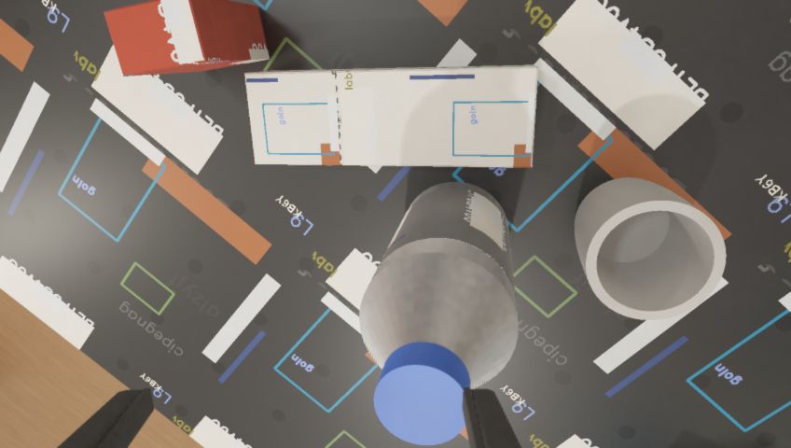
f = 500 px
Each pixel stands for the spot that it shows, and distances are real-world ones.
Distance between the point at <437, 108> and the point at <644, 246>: 14.4 cm
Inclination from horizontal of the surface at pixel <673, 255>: 86°
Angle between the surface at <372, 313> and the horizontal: 59°
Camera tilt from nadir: 21°
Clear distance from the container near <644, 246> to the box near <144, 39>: 19.5 cm
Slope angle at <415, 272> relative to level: 59°
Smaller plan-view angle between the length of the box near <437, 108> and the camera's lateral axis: 1°
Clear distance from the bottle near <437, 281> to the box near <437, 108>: 1.6 cm
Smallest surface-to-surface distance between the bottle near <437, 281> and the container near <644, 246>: 3.4 cm
